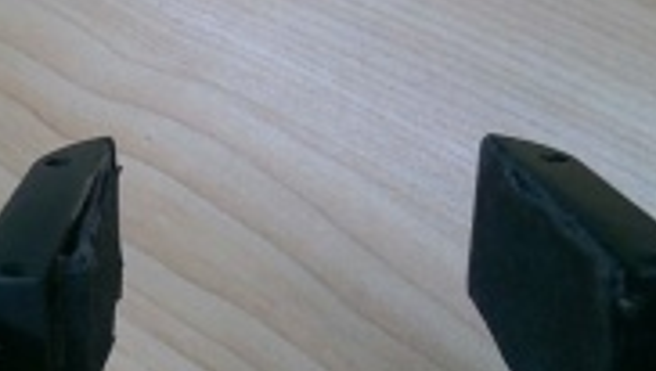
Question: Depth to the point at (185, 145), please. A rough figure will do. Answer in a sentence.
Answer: From where the picture was taken, the point at (185, 145) is about 194 mm away.

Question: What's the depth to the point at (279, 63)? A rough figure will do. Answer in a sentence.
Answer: The distance from the camera to the point at (279, 63) is 201 mm.

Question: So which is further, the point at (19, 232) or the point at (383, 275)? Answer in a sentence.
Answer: Of the point at (19, 232) and the point at (383, 275), the more distant from the viewpoint is the point at (383, 275).

